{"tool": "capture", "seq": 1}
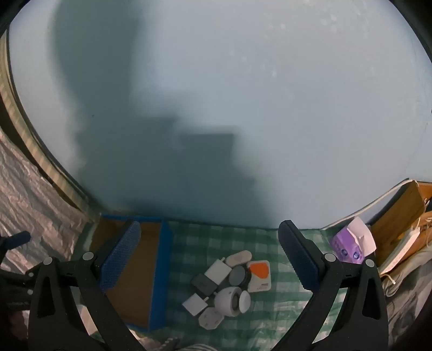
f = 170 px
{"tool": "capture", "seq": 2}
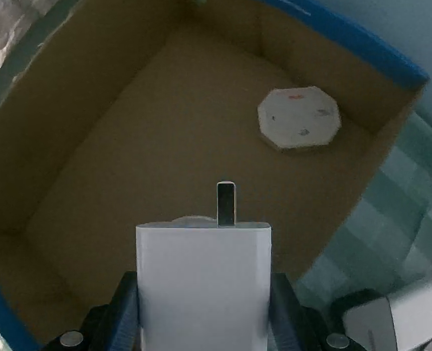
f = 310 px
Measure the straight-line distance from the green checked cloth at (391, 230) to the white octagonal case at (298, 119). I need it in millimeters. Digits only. 125
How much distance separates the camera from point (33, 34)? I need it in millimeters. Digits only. 409
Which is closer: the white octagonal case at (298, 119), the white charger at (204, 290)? white charger
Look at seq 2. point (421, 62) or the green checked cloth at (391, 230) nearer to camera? point (421, 62)
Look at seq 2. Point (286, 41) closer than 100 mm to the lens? No.
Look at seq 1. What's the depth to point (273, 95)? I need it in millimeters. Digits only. 196
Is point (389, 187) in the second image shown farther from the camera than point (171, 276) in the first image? No.
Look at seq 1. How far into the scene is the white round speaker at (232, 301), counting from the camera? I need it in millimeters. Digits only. 301
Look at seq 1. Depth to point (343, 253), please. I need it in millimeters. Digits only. 343
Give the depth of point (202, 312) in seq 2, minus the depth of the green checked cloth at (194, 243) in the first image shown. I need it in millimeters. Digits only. -380
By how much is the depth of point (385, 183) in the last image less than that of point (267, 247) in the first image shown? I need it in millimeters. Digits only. 197
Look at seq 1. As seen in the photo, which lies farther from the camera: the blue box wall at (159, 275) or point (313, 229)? point (313, 229)
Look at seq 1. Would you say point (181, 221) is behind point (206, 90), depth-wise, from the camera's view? Yes.
